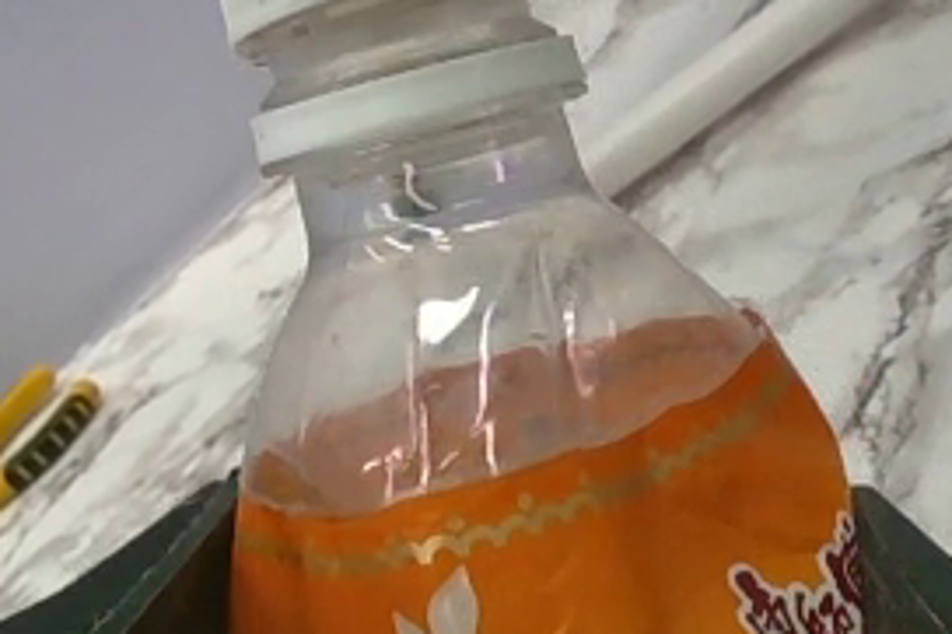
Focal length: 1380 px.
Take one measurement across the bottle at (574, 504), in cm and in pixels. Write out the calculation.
Physical size ≈ 5.4 cm
Endpoints: (240, 521), (845, 492)
Size in the image = sqrt((845 - 240)^2 + (521 - 492)^2) = 606 px
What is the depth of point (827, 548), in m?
0.122
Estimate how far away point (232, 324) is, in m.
0.646
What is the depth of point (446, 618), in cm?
10.6
